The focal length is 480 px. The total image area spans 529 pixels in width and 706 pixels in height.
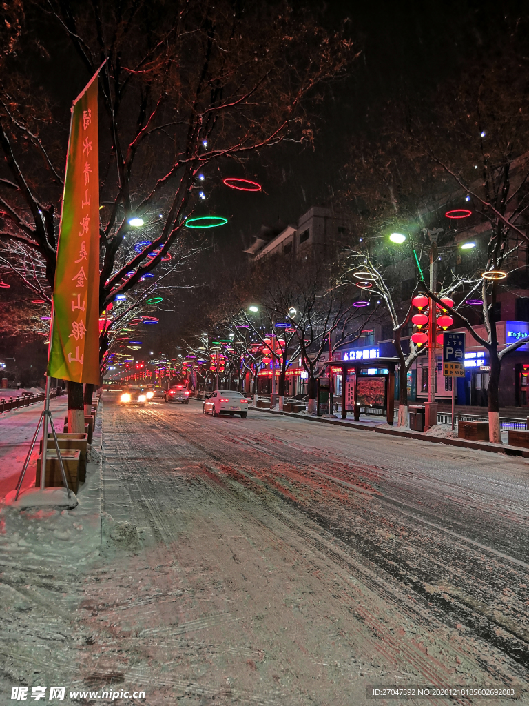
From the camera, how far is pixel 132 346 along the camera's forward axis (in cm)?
5484

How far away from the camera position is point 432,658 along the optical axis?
10.5 ft

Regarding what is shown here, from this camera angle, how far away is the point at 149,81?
412 inches

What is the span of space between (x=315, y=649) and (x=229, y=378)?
212 ft

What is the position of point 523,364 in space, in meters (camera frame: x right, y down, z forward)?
(16.53, 0.73, 30.56)

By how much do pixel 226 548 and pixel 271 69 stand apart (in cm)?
1024

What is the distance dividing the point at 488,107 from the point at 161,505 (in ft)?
47.8

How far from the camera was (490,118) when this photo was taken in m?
14.6

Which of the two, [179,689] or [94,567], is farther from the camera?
[94,567]

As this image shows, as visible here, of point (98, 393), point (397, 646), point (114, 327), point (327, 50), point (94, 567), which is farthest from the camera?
point (98, 393)

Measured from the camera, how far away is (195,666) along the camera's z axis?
300 cm

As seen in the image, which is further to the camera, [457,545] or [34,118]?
[34,118]

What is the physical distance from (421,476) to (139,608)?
303 inches

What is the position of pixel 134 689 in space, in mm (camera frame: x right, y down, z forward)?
(-754, 1954, 2777)

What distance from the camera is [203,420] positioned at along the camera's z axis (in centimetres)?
2505

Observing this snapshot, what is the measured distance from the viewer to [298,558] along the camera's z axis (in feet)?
16.4

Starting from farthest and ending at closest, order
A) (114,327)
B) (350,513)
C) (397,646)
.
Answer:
1. (114,327)
2. (350,513)
3. (397,646)

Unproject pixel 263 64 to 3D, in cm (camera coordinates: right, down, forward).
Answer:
(-2, -642, 1065)

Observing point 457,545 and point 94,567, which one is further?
point 457,545

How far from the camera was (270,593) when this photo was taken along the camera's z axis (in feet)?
13.5

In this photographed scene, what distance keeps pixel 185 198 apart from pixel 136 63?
2999 millimetres

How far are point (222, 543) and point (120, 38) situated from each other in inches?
387

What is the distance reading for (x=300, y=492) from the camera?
26.8ft
